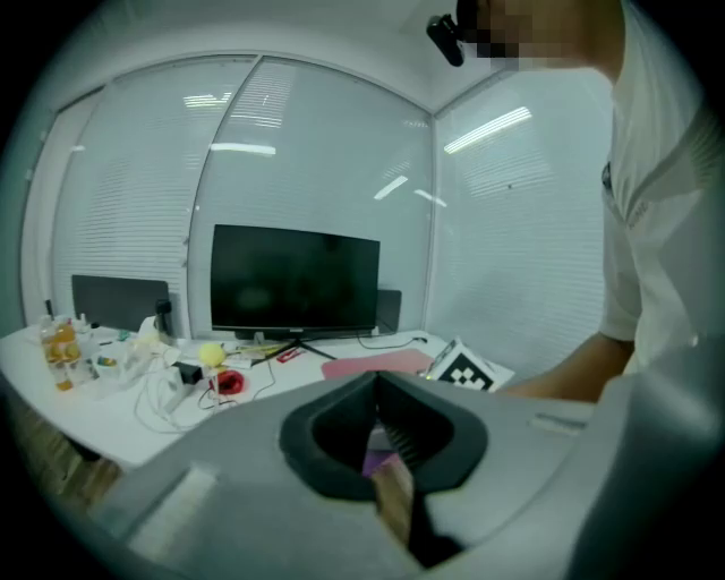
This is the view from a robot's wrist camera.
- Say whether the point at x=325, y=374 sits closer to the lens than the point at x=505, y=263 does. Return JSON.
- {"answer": true}
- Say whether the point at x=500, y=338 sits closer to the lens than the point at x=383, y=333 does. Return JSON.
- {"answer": true}
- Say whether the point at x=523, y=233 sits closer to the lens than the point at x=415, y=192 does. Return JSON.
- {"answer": true}
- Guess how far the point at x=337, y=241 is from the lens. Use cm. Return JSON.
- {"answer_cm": 64.6}
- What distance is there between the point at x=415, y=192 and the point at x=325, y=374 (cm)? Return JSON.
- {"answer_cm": 108.6}
